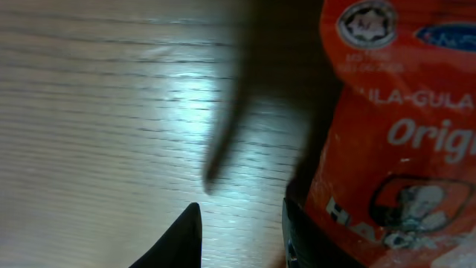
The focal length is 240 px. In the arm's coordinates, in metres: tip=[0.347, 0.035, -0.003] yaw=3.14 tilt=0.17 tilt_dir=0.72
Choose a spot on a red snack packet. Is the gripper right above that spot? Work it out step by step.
Red snack packet: pixel (390, 203)
Going straight down, the gripper lands at: (238, 201)
Offset right in the image: about 0.044 m
Offset up in the image: about 0.030 m
Image right, in the arm's axes = (cos(yaw), sin(yaw)) = (cos(3.14), sin(3.14)) = (-1.000, 0.002)
Image up, in the arm's axes = (-sin(yaw), cos(yaw)) = (-0.002, -1.000)
Move = offset right * image right + offset up * image up = 0.044 * (-1.000, 0.002) + 0.030 * (-0.002, -1.000) = (-0.044, -0.030) m
New position = tip + move = (0.347, 0.035) + (-0.044, -0.030) = (0.303, 0.005) m
Length of the move = sqrt((-0.044)^2 + (-0.030)^2) = 0.053 m
Lined up (within 0.02 m)? 0.053 >= 0.02, so no
